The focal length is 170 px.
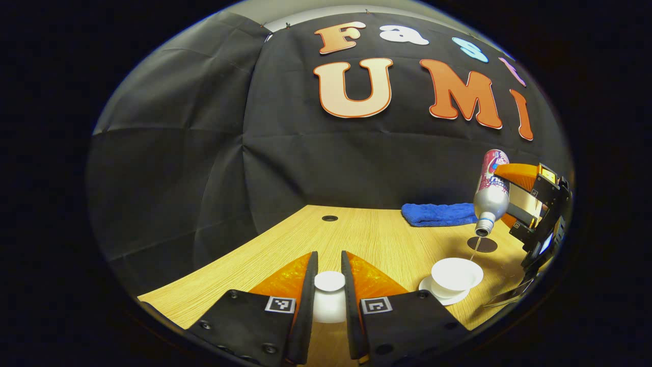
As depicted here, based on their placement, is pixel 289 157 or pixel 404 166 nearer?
pixel 404 166

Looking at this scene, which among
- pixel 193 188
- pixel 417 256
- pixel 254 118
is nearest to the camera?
pixel 417 256

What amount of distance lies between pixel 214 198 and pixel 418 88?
2.981 ft

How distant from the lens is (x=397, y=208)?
634 mm

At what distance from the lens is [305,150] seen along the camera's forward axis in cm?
63.6

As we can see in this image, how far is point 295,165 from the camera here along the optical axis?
26.32 inches

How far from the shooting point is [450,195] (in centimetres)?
53.2

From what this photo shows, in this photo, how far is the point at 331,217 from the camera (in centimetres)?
58.3

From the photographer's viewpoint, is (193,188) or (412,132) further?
(412,132)

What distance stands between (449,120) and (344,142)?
432 millimetres

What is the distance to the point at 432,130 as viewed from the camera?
0.476 m

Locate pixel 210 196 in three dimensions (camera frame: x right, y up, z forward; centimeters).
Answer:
(-44.2, -4.0, 49.8)

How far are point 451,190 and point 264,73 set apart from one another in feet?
3.305

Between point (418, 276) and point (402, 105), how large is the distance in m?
0.593

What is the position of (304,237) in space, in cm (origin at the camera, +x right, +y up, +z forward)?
(-6.2, -15.7, 42.3)

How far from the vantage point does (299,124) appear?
60.7 centimetres

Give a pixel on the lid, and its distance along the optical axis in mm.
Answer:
(329, 282), 78 mm

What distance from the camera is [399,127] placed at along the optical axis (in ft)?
1.694
